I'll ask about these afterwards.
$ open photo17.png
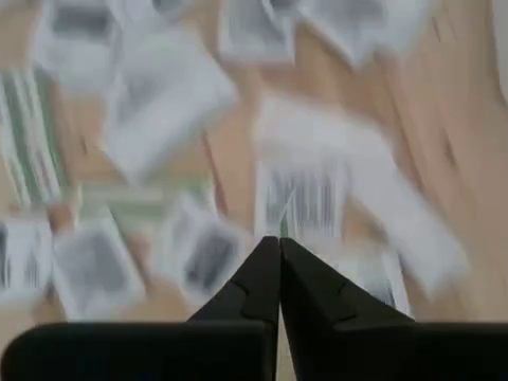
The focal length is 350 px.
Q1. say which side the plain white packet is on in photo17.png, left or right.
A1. left

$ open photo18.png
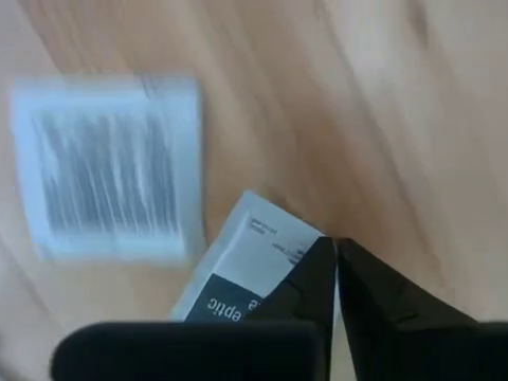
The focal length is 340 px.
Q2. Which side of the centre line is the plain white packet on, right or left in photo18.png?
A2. left

